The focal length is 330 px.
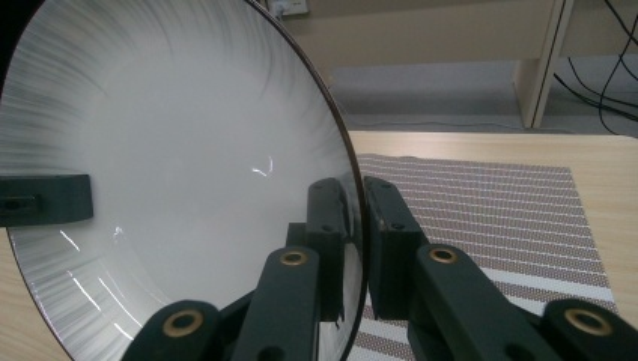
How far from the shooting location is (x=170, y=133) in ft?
0.481

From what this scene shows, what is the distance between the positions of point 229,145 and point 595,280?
0.285m

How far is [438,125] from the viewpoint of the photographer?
1726 mm

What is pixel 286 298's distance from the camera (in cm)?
5.6

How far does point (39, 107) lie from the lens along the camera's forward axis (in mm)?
138

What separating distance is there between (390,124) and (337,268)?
182.7 centimetres

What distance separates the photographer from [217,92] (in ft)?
0.416

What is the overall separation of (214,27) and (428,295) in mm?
100

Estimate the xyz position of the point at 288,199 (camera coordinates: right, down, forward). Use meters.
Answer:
(-0.012, 0.007, 0.127)

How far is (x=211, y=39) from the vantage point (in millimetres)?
110

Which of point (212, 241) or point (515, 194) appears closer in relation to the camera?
point (212, 241)

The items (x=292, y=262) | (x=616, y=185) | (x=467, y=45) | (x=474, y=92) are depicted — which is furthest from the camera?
(x=474, y=92)

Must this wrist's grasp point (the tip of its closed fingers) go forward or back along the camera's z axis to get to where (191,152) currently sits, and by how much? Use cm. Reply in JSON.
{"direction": "forward", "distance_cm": 3.5}

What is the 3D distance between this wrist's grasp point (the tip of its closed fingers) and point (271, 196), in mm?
33

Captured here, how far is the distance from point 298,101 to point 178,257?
105mm

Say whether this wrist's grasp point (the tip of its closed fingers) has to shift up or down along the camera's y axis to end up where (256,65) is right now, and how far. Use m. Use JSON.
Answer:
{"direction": "up", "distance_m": 0.045}

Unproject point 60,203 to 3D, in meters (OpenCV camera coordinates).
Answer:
(-0.118, 0.011, 0.149)

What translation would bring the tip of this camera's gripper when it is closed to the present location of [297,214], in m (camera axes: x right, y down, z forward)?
(-0.017, 0.006, 0.013)

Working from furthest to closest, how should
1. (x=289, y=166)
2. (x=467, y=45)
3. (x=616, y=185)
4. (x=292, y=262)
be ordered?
(x=467, y=45)
(x=616, y=185)
(x=289, y=166)
(x=292, y=262)

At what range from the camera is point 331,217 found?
81 mm

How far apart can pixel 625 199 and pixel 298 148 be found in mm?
347

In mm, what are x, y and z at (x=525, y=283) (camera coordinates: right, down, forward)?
(162, 81, 254)

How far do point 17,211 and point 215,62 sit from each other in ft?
0.362

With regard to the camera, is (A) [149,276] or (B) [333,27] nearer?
(A) [149,276]

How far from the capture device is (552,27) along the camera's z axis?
1.269 metres

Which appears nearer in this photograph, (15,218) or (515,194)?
(15,218)

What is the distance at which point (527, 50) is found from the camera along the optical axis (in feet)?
4.483
